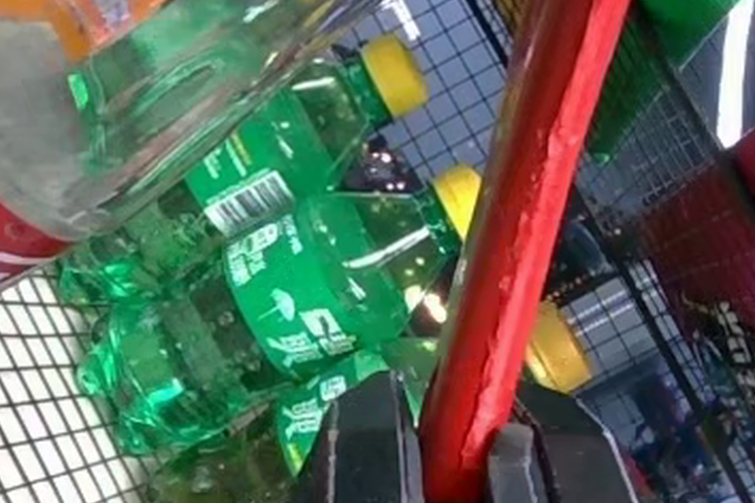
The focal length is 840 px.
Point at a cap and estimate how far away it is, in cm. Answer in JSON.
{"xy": [393, 71], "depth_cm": 31.2}
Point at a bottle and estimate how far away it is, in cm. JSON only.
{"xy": [288, 152], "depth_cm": 30.6}
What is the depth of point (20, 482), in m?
0.242
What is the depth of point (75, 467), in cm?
27.5
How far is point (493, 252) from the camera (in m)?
0.074
